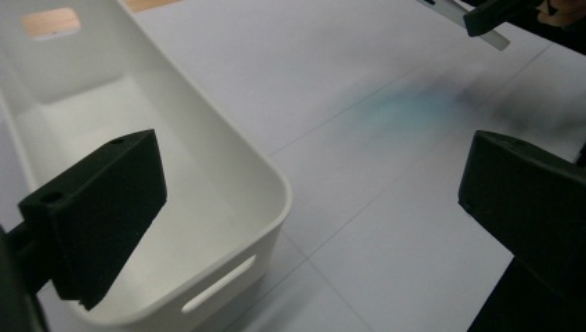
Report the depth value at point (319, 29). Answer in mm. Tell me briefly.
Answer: The distance between the lens and point (319, 29) is 431 mm.
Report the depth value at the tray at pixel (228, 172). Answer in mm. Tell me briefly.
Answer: The distance between the lens and the tray at pixel (228, 172) is 206 mm.
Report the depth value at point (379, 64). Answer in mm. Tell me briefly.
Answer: The distance between the lens and point (379, 64) is 394 mm.
